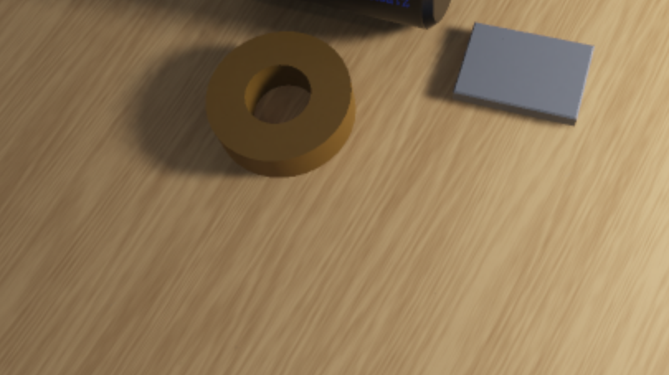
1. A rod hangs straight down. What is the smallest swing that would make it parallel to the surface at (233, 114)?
About 90°
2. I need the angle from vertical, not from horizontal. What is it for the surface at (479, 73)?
About 90°
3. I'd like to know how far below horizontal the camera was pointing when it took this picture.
About 66°
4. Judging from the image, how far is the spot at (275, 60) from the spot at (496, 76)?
About 10.7 cm
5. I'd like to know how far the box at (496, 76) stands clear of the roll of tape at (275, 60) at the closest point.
About 4.7 cm
